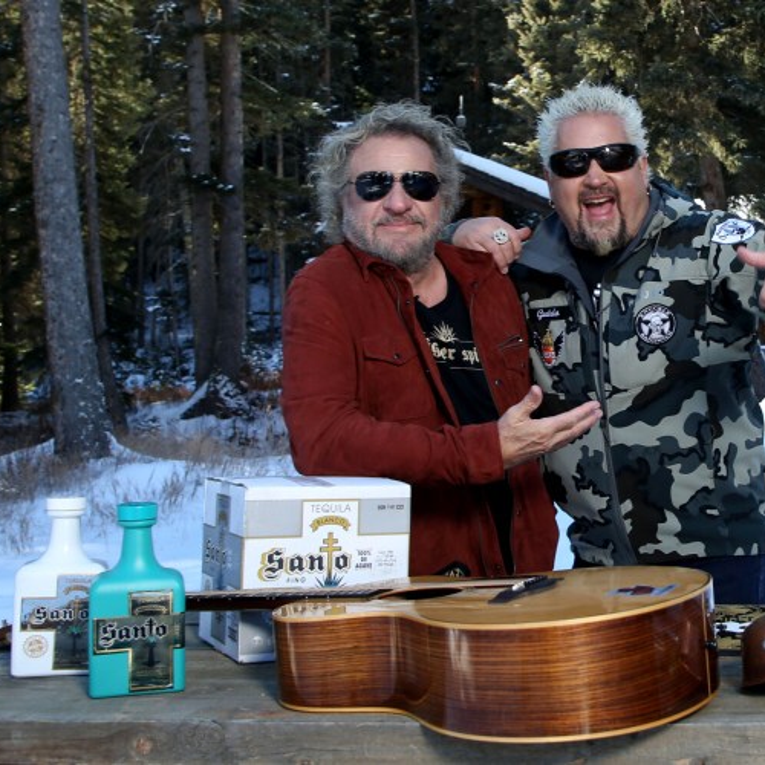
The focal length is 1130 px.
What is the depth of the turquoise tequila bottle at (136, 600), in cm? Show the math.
Opposite edges: (136, 501), (136, 694)
Real span ≈ 34.5 cm
Apparent span = 694 - 501 = 193 px
Distance from the camera = focal length · real span / apparent span = 1130 · 34.5 / 193 = 202.0 cm
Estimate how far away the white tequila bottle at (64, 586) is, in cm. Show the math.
Opposite edges: (75, 497), (41, 676)
Real span ≈ 35.0 cm
Apparent span = √((75 - 41)² + (676 - 497)²) = 182 px
Distance from the camera = focal length · real span / apparent span = 1130 · 35.0 / 182 = 217.3 cm
